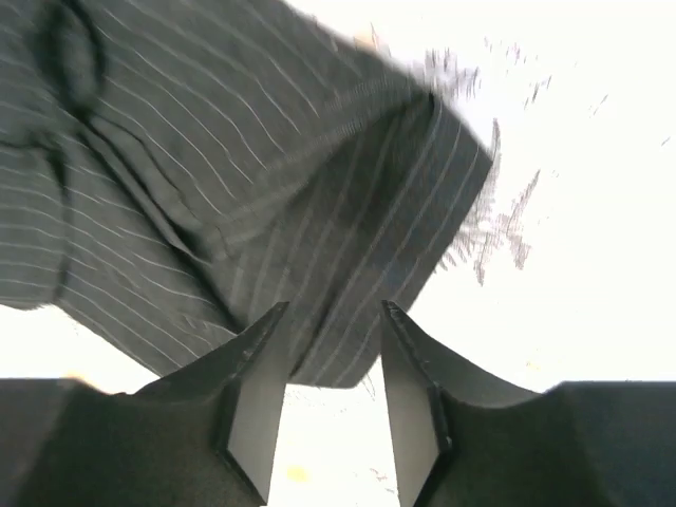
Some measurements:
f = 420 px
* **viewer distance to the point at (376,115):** 0.171 metres
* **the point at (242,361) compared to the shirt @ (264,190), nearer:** The point at (242,361)
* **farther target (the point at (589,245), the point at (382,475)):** The point at (382,475)
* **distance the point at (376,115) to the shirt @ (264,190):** 0.062 metres
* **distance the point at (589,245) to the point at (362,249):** 0.100 metres
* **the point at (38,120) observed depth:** 0.211 metres
